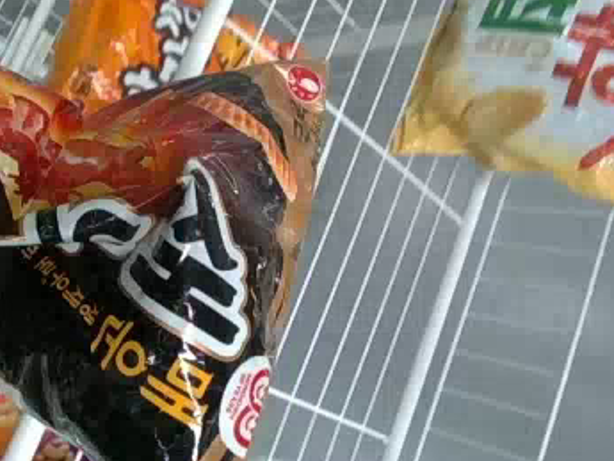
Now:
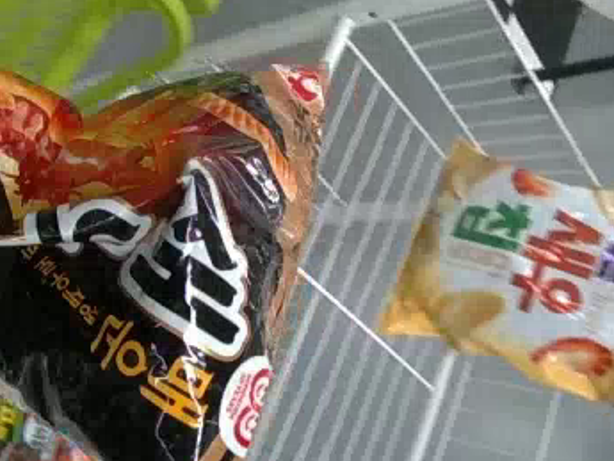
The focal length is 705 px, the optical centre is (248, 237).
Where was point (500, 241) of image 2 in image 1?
[541, 25]
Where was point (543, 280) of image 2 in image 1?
[596, 67]
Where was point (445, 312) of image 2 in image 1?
[472, 120]
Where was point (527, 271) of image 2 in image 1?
[575, 58]
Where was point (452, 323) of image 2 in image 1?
[481, 131]
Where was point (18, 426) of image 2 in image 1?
out of view
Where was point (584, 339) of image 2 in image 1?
out of view
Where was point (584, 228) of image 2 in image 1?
out of view
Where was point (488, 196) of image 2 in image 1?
out of view
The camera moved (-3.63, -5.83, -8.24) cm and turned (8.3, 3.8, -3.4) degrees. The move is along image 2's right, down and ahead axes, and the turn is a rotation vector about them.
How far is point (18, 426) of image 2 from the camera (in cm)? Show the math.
In image 1: out of view, so can't triangulate
Estimated depth ≈ 60.1 cm
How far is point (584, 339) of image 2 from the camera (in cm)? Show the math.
In image 1: out of view, so can't triangulate
Estimated depth ≈ 48.1 cm
